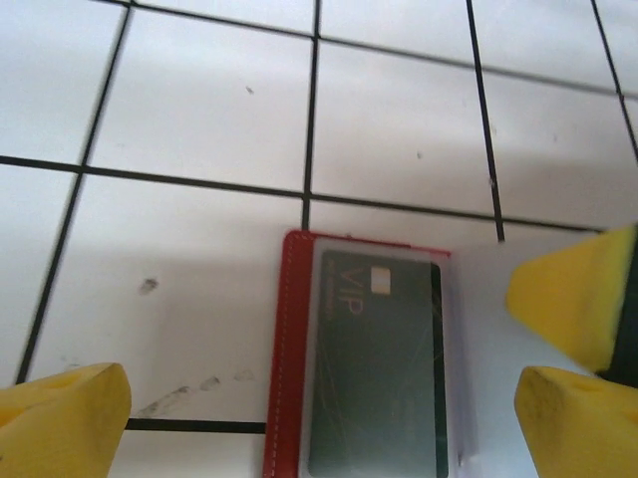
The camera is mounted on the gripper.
Question: Of the surface at (491, 210) and the surface at (335, 298), which is a longer way from the camera?
Answer: the surface at (491, 210)

Question: How far from the surface at (491, 210) is the surface at (335, 298)? Give it in millimetres. Roughly is fine.
Answer: 97 mm

Question: Give the depth of the surface at (159, 422) relative to the camera. Give it in millimetres. Roughly is fine.
Answer: 144 mm

